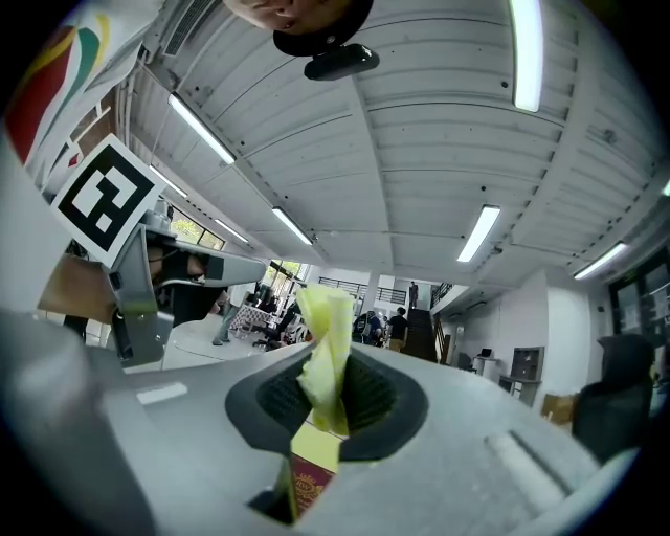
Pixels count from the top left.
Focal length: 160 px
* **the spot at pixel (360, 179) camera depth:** 187.4 centimetres.
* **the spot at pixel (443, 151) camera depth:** 116.9 centimetres.
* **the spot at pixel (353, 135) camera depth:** 136.3 centimetres.
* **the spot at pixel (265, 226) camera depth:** 384.7 centimetres.
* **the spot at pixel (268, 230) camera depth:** 398.9 centimetres.
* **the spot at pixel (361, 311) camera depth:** 358.3 centimetres.
